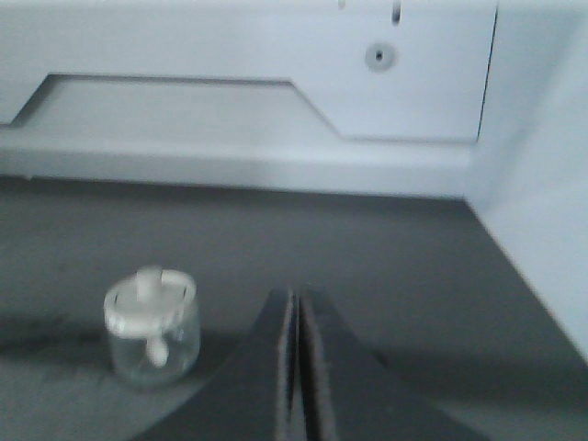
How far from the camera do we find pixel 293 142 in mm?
964

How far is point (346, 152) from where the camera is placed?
0.956 metres

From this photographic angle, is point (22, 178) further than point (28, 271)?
Yes

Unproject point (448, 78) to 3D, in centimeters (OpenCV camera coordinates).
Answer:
(29.2, -23.8, 85.7)

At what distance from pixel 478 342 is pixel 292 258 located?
0.279 metres

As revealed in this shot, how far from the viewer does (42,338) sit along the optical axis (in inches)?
19.26

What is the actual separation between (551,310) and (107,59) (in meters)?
0.894

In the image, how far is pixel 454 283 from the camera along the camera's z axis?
61.7cm

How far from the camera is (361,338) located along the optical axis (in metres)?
0.501

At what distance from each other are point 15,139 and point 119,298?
82.4 cm

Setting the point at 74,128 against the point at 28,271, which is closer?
the point at 28,271

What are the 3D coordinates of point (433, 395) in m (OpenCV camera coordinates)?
(0.129, 0.175, 0.421)

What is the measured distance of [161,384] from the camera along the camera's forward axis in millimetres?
425

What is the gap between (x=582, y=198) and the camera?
0.514 m

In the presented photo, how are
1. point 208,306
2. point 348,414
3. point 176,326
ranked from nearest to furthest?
point 348,414 → point 176,326 → point 208,306

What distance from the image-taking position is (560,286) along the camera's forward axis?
543 mm

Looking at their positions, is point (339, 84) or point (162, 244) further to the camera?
point (339, 84)

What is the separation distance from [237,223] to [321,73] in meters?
0.337

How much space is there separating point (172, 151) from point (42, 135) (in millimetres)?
300

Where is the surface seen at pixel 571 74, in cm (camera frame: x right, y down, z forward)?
(34.0, -16.0, 56.1)

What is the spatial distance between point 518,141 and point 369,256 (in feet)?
0.938

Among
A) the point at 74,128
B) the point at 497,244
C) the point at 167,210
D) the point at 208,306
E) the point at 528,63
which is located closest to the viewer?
the point at 208,306

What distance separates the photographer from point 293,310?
103 mm
